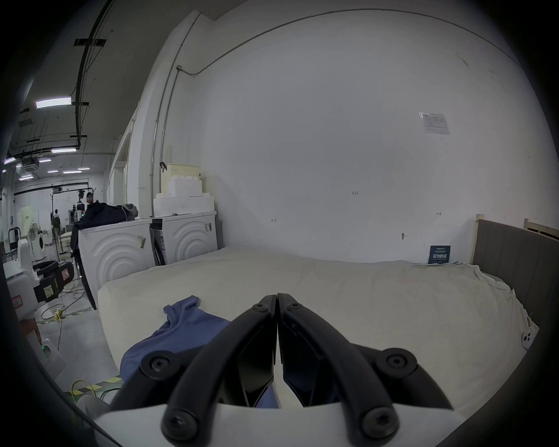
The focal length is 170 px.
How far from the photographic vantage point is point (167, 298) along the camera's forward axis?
1.907ft

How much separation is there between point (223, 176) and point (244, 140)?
0.43 meters

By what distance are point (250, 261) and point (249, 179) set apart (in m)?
0.75

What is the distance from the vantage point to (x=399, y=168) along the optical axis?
34.29 inches

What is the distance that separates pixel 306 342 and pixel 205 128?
2230 millimetres

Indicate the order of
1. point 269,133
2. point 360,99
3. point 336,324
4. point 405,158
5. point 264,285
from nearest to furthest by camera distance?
point 336,324
point 264,285
point 405,158
point 360,99
point 269,133

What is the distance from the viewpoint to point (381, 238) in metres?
0.99

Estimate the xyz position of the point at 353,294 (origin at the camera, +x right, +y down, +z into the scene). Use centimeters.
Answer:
(31.4, 30.2, 62.6)

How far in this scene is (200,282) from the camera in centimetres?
76.8

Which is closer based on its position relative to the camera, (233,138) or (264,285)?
(264,285)

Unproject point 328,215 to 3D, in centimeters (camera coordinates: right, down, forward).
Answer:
(34.8, -6.1, 115.5)

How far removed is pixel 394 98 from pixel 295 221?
48.89 inches

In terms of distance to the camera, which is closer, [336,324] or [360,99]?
[336,324]

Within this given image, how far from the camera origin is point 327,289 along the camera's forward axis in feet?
2.28

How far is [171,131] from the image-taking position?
1.74m

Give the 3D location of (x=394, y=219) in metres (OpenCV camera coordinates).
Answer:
(0.760, -0.030, 0.935)

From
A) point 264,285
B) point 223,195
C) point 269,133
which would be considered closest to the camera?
point 264,285

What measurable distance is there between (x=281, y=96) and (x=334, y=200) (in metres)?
1.03

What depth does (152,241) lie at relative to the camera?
0.99 meters

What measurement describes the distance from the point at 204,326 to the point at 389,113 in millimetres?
1567

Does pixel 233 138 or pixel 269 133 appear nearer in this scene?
pixel 269 133

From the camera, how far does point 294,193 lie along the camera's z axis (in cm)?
125.8

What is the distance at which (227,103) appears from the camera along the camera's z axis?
1479 millimetres
